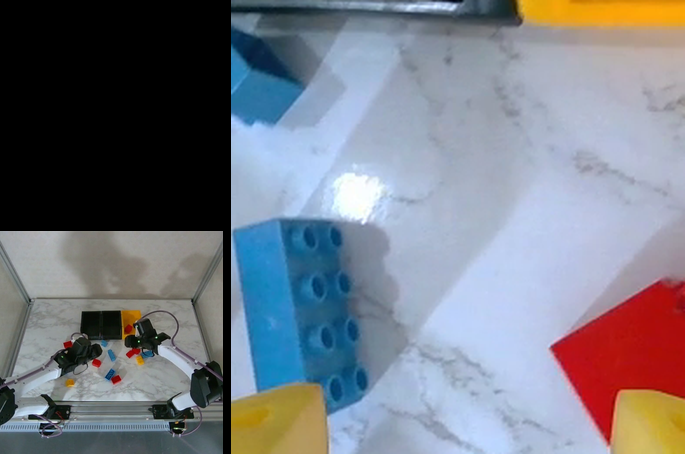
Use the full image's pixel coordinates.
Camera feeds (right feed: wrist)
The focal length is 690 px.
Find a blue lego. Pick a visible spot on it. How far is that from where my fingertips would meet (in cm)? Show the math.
Where the fingertips would meet: pixel (470, 422), depth ~ 9.3 cm
Blue lego: pixel (305, 306), depth ~ 21.5 cm
Ahead = object depth - fingertip depth = 21.5 - 9.3 = 12.2 cm
Right of the fingertips ~ -5.1 cm
Down from the fingertips ~ 1.1 cm
Distance = sqrt(ahead**2 + right**2 + down**2) = sqrt(12.2**2 + (-5.1)**2 + 1.1**2) = 13.3 cm
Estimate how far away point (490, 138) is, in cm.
22.7
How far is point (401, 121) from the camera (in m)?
0.240
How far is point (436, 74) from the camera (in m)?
0.237
